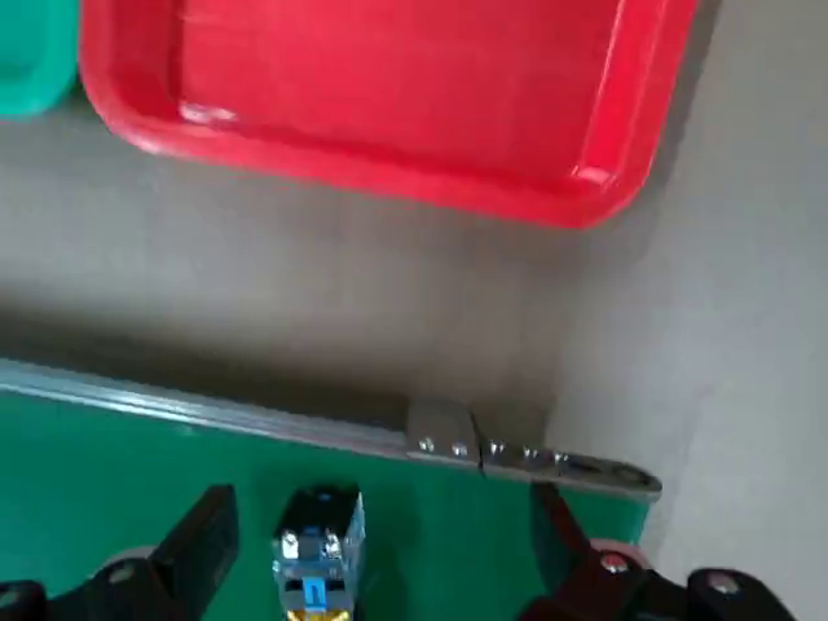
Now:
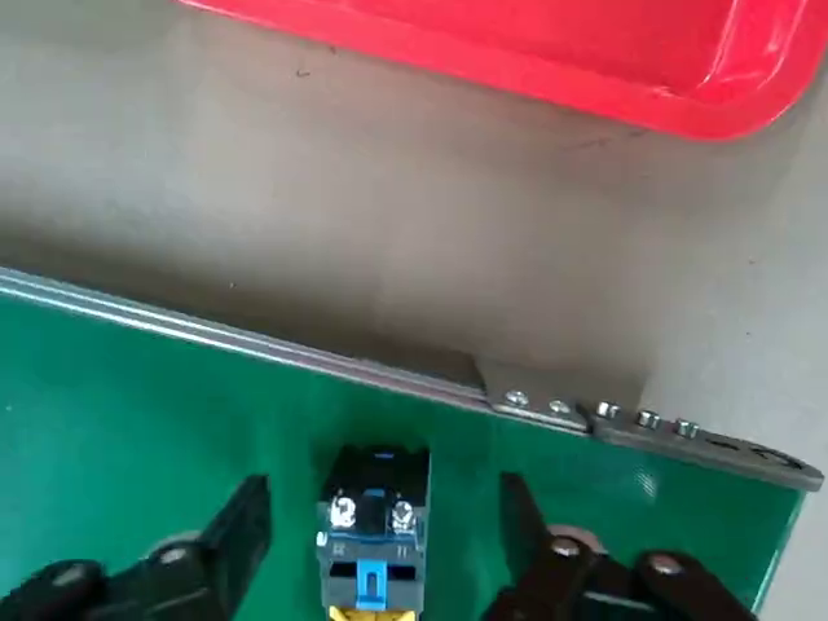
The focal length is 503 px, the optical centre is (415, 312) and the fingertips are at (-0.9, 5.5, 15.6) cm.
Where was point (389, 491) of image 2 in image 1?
[322, 528]
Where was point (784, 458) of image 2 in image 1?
[637, 475]
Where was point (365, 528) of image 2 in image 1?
[306, 555]
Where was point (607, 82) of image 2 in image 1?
[492, 189]
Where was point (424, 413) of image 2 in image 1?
[355, 462]
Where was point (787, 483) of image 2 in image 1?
[634, 498]
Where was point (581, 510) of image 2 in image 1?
[480, 529]
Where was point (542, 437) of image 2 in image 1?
[445, 475]
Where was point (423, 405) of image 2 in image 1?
[354, 456]
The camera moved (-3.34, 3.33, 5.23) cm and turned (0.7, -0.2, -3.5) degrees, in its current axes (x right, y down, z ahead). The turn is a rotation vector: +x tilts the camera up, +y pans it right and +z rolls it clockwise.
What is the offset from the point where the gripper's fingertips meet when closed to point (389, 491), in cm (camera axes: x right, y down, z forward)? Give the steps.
Same point in image 1: (322, 528)
Lens distortion: small
Corrected for the turn = (322, 528) rotated by (-0.7, 0.2, 3.5) degrees = (310, 529)
Parallax in x = 310 − 389 = -79 px
Pixels from centre = 310 − 415 = -105 px
Depth = (focal length × move right − pixels from centre × move ahead) / parallax = (503 × (-3.34) − (-105) × 5.23) / (-79) = (-1680.02 − (-549.15)) / (-79) = -1130.87 / (-79) = 14.3 cm
Right of the camera = (x − centre x) × depth / focal length = (389 − 415) × 14.3 / 503 = -0.7 cm
Down from the camera = (y − centre y) × depth / focal length = (491 − 312) × 14.3 / 503 = 5.1 cm
From the fingertips = (right, down, depth) − fingertips = (-0.7, 5.1, 14.3) − (-0.9, 5.5, 15.6) = (0.2, -0.4, -1.3) cm
Would closing now pinch that exact spot? yes
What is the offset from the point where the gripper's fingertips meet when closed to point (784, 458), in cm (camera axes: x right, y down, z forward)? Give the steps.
Same point in image 1: (637, 475)
Lens distortion: small
Corrected for the turn = (637, 475) rotated by (-0.7, 0.2, 3.5) degrees = (629, 495)
Parallax in x = 629 − 784 = -155 px
Pixels from centre = 629 − 415 = 214 px
Depth = (focal length × move right − pixels from centre × move ahead) / parallax = (503 × (-3.34) − 214 × 5.23) / (-155) = (-1680.02 − 1119.22) / (-155) = -2799.24 / (-155) = 18.1 cm
Right of the camera = (x − centre x) × depth / focal length = (784 − 415) × 18.1 / 503 = 13.3 cm
Down from the camera = (y − centre y) × depth / focal length = (458 − 312) × 18.1 / 503 = 5.3 cm
From the fingertips = (right, down, depth) − fingertips = (13.3, 5.3, 18.1) − (-0.9, 5.5, 15.6) = (14.2, -0.2, 2.5) cm
Would closing now pinch that exact spot? no
